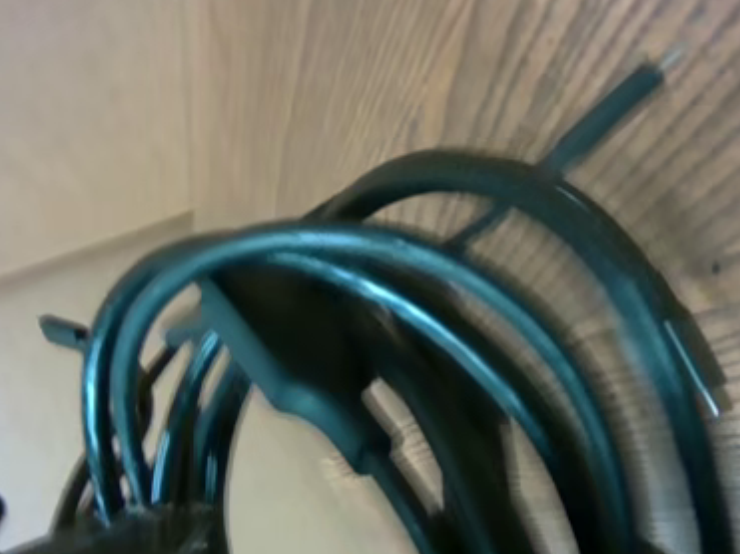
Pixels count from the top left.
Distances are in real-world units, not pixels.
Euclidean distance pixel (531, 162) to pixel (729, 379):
0.101 m
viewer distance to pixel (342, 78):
0.348 m
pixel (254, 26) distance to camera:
0.425 m
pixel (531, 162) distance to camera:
0.242 m
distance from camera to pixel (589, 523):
0.085 m
